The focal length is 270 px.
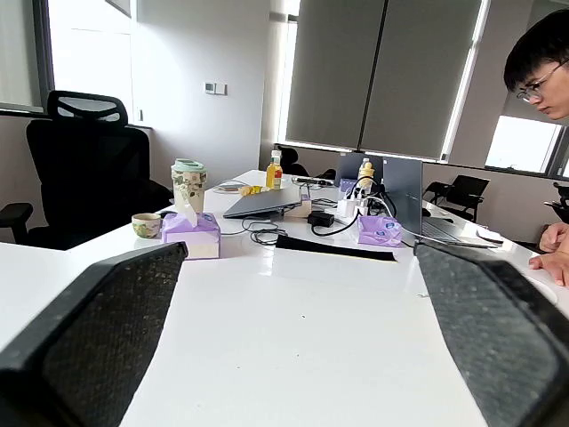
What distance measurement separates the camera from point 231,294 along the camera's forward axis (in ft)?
1.359

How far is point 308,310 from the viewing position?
396 millimetres

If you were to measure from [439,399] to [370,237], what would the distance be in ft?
1.524

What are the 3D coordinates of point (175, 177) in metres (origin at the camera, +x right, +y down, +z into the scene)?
(-0.306, -0.138, 0.695)

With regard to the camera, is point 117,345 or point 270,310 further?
point 270,310

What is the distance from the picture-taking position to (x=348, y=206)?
0.859 metres

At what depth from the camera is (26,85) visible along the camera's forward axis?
1309 millimetres

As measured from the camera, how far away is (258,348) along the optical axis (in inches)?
12.36

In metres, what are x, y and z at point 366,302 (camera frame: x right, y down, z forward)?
(0.118, 0.116, 0.441)

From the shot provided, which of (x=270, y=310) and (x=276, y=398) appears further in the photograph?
(x=270, y=310)

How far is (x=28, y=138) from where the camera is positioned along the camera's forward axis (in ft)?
3.813

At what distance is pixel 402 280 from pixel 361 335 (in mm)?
217

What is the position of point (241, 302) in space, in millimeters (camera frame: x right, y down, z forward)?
(-78, 106, 396)

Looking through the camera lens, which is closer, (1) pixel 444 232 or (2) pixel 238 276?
(2) pixel 238 276

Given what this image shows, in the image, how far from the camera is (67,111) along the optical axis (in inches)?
50.15

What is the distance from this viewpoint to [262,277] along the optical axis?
1.564ft

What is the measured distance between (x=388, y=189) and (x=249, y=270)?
2.287 ft

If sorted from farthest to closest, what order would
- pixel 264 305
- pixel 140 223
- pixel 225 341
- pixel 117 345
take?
1. pixel 140 223
2. pixel 264 305
3. pixel 225 341
4. pixel 117 345

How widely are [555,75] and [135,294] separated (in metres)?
1.062

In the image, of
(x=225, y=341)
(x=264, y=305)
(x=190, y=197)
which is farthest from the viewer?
(x=190, y=197)

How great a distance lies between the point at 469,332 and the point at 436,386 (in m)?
0.287

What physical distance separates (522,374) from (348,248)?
0.621 m

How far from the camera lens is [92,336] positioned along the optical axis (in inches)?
2.10
